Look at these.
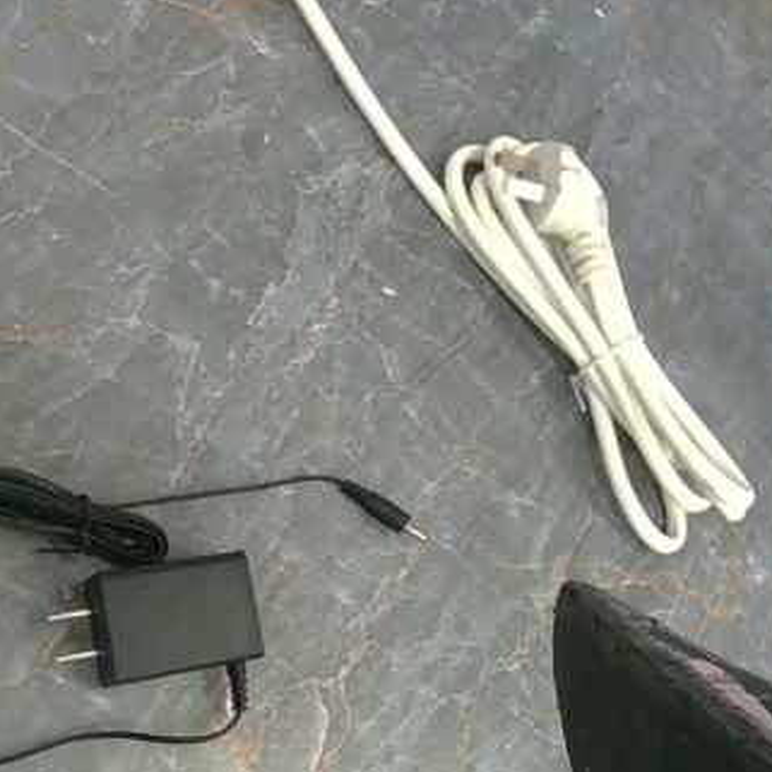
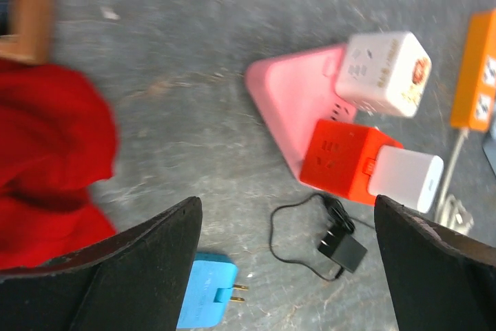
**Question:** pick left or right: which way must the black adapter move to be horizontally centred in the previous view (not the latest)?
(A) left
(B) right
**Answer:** (B)

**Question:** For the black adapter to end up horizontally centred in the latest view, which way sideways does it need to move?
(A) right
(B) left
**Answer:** (B)

